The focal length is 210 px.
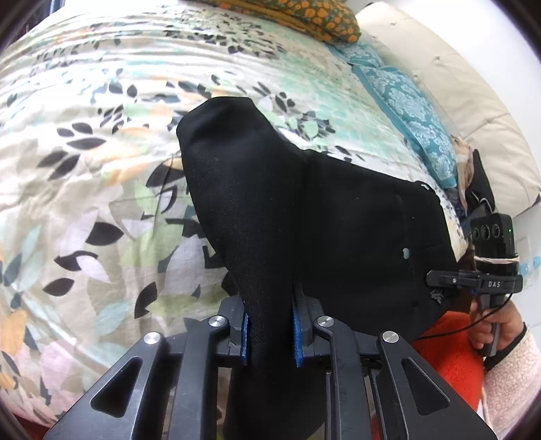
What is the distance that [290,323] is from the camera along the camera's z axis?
0.092 m

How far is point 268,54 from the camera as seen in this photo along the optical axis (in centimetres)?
45.3

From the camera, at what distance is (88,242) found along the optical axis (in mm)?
121

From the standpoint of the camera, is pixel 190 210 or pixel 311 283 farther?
pixel 190 210

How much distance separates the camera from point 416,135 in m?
0.607

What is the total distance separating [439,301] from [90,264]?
36.8cm

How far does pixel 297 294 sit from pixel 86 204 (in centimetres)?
17.6

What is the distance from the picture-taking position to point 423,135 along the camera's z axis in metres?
0.586

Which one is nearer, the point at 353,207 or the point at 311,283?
the point at 311,283

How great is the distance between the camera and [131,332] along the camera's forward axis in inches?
4.40

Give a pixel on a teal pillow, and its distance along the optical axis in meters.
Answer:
(407, 109), 0.637 meters

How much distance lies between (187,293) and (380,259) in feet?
0.556

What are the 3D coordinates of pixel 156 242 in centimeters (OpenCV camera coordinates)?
(-8.8, 1.7, 14.8)

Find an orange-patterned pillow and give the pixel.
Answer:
[289,9]

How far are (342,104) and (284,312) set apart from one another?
1.792 ft

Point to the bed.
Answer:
(81, 168)

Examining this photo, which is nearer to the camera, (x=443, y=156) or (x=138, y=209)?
(x=138, y=209)

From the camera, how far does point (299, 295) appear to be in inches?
4.02

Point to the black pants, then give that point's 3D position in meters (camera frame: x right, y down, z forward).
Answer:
(257, 210), at (-0.006, -0.005, 0.109)

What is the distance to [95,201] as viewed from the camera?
13.4cm

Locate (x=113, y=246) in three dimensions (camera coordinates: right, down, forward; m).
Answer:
(-0.120, 0.020, 0.131)
